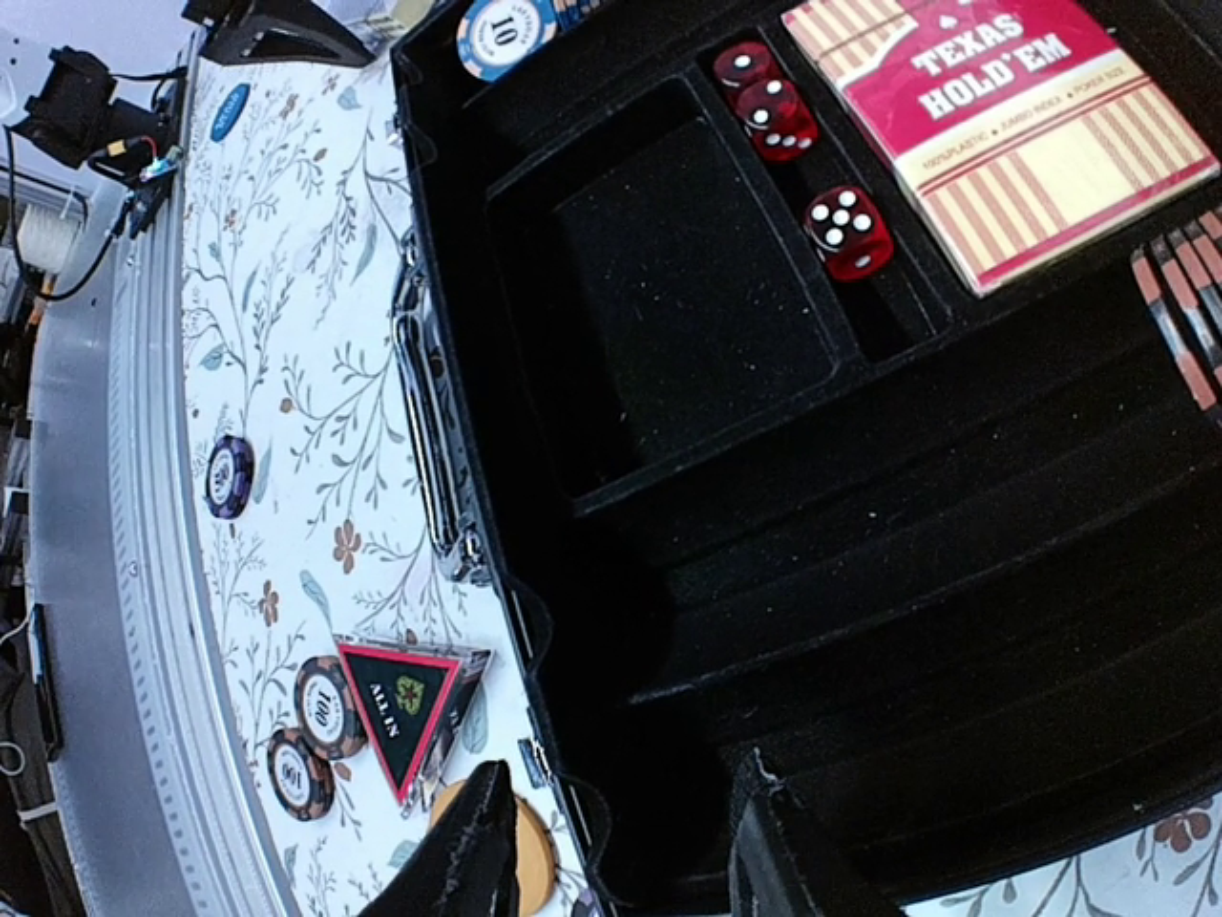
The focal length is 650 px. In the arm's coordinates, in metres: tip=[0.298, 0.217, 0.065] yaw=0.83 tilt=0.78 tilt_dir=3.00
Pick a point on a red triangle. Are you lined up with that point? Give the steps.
Red triangle: at (405, 698)
Going straight down, the gripper lands at: (728, 722)
Offset right in the picture ≈ -0.104 m
Offset up in the picture ≈ -0.005 m (measured parallel to the ground, though from here the point appears above the landing spot)
Picture right, in the arm's axes = (cos(yaw), sin(yaw)) = (cos(0.83), sin(0.83)) = (0.675, 0.738)
Picture up, in the arm's axes = (-sin(yaw), cos(yaw)) = (-0.738, 0.675)
Move = offset right × picture right + offset up × picture up = -0.104 × (0.675, 0.738) + (-0.005) × (-0.738, 0.675) = (-0.067, -0.080) m
Goal = tip + move = (0.298, 0.217) + (-0.067, -0.080) = (0.231, 0.137) m
Distance to move = √((-0.067)² + (-0.080)²) = 0.104 m
Lined up (within 0.02 m)? 0.104 ≥ 0.02, so no
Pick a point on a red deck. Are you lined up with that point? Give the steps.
Red deck: at (993, 115)
Going straight down, the gripper lands at: (728, 722)
Offset right in the picture ≈ 0.075 m
Offset up in the picture ≈ 0.123 m
Picture right, in the arm's axes = (cos(yaw), sin(yaw)) = (cos(0.83), sin(0.83)) = (0.675, 0.738)
Picture up, in the arm's axes = (-sin(yaw), cos(yaw)) = (-0.738, 0.675)
Move = offset right × picture right + offset up × picture up = 0.075 × (0.675, 0.738) + 0.123 × (-0.738, 0.675) = (-0.040, 0.138) m
Goal = tip + move = (0.298, 0.217) + (-0.040, 0.138) = (0.258, 0.355) m
Distance to move = √((-0.040)² + 0.138²) = 0.144 m
Lined up (within 0.02 m)? 0.144 ≥ 0.02, so no
